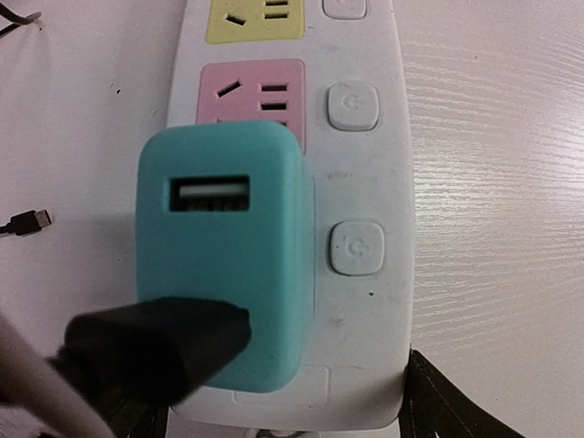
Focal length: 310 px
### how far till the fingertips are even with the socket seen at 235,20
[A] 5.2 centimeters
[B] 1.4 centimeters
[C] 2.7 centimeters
[A]

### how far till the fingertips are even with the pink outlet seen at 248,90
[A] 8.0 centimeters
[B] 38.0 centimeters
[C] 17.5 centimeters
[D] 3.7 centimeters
[D]

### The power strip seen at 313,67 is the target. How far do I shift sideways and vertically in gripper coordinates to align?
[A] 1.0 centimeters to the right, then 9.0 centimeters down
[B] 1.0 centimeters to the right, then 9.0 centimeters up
[B]

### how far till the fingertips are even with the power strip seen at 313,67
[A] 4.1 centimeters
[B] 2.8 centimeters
[A]

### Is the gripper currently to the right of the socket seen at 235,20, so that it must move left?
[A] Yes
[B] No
[A]

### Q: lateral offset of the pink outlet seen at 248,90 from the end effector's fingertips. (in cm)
1.1 centimeters to the left

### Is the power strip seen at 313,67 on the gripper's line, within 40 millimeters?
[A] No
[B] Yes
[A]

